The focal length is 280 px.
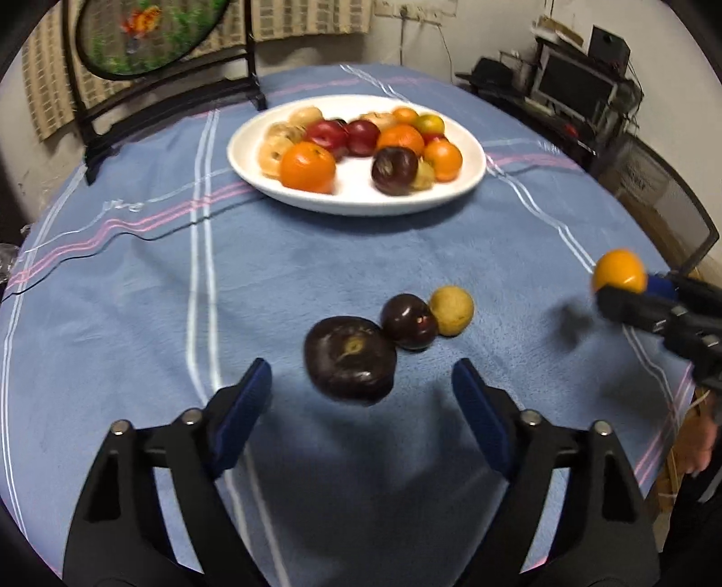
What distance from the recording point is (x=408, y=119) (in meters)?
0.276

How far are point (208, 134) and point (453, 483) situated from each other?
466mm

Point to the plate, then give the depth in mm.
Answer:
[469, 180], 203 mm

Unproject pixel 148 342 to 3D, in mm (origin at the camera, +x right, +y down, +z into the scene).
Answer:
(-136, 35, 137)

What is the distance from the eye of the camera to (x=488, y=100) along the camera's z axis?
0.950 meters

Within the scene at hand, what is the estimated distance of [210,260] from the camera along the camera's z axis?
0.185m

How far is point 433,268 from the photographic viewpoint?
18.5 cm

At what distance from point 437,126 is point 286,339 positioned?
0.265 meters

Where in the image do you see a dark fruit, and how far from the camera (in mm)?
[349,359], 125 mm

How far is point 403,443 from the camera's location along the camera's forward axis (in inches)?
4.73

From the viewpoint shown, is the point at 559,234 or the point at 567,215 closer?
the point at 559,234

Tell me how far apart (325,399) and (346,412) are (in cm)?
1.3

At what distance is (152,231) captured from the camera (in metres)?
0.199

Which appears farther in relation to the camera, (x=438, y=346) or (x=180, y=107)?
(x=180, y=107)

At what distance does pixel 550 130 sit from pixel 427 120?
89.2cm

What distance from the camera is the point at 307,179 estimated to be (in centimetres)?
18.9

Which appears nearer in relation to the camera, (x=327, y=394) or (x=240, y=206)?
(x=327, y=394)

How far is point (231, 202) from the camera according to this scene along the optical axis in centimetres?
21.7

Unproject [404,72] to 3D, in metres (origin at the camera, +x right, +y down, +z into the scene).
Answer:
(0.103, -0.504, 0.503)
